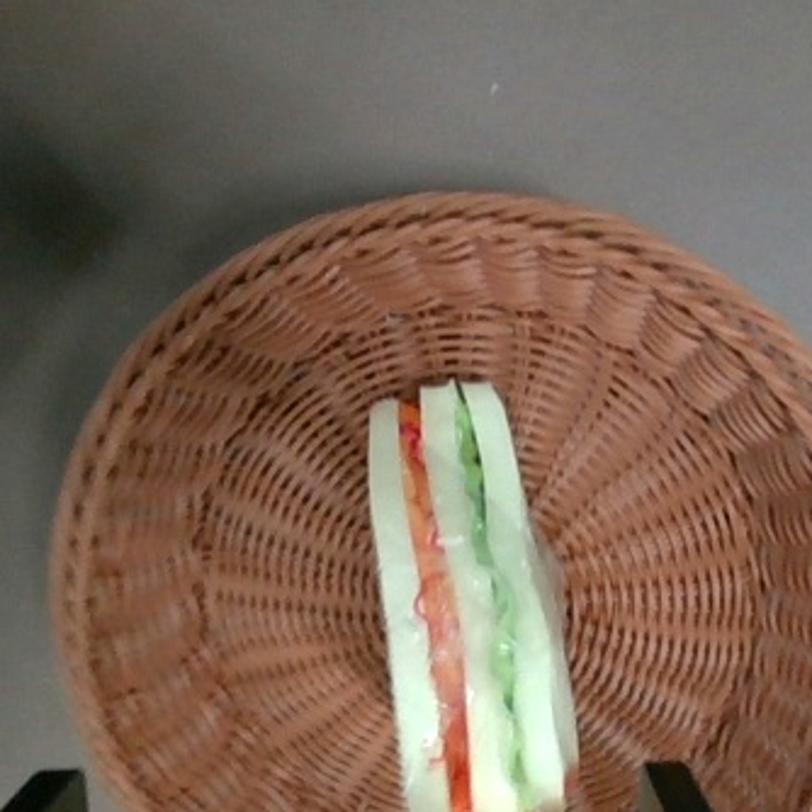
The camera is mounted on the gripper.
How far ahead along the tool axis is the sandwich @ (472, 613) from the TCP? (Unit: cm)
12
